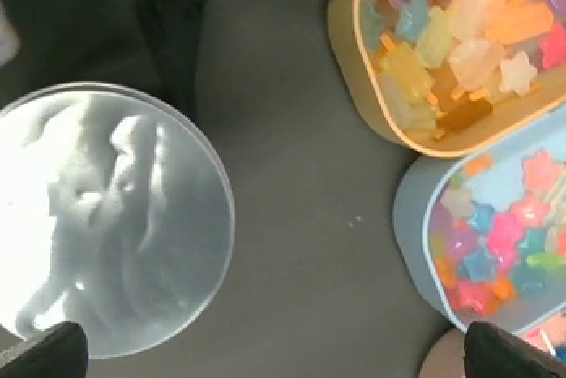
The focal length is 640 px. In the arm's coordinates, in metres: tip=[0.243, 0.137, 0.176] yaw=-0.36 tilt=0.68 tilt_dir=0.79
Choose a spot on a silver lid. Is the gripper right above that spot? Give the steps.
Silver lid: at (90, 198)
Spot straight below the gripper: (218, 268)
Gap right in the image ~ -0.038 m
Gap up in the image ~ 0.023 m
Image right, in the arm's axes = (cos(yaw), sin(yaw)) = (cos(-0.36), sin(-0.36)) = (0.936, -0.352)
Image up, in the arm's axes = (-sin(yaw), cos(yaw)) = (0.352, 0.936)
Move = gap right * image right + gap up * image up = -0.038 * (0.936, -0.352) + 0.023 * (0.352, 0.936) = (-0.027, 0.035) m
New position = tip + move = (0.243, 0.137) + (-0.027, 0.035) = (0.216, 0.172) m
Distance to move = sqrt((-0.027)**2 + 0.035**2) = 0.044 m
Lined up (within 0.02 m)? 0.044 >= 0.02, so no
